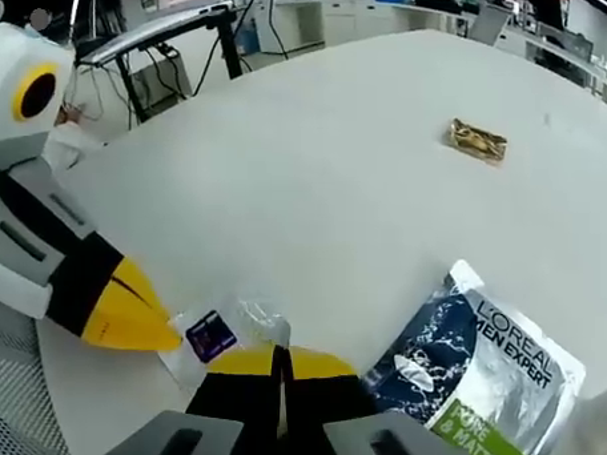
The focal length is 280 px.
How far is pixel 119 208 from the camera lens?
8.32 inches

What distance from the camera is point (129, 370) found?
118 millimetres

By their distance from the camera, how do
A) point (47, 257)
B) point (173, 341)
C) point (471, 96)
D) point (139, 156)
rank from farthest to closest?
point (471, 96)
point (139, 156)
point (173, 341)
point (47, 257)

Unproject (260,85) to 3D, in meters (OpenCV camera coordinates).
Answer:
(-0.060, -0.206, 0.369)

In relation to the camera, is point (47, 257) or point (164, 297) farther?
point (164, 297)

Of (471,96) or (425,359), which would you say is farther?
(471,96)

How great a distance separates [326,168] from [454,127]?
0.154 metres

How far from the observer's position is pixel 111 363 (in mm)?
120

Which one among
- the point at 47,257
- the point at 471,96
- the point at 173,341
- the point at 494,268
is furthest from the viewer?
the point at 471,96

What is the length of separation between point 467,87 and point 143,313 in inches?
18.44

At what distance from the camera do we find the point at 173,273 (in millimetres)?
161

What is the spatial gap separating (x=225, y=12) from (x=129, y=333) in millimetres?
510

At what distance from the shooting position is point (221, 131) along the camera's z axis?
27.9 cm

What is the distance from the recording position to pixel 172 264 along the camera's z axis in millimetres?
167

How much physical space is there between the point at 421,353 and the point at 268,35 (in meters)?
3.715

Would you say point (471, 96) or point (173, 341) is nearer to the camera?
point (173, 341)

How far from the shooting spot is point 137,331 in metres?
0.103

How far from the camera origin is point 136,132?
0.321 meters

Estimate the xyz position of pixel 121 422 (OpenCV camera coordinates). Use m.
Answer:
(-0.092, 0.103, 0.097)

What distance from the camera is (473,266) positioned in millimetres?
145

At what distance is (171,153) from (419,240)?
246 mm

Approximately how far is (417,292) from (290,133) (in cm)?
18.8

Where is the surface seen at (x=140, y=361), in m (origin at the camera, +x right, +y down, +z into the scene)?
(-0.088, 0.074, 0.122)
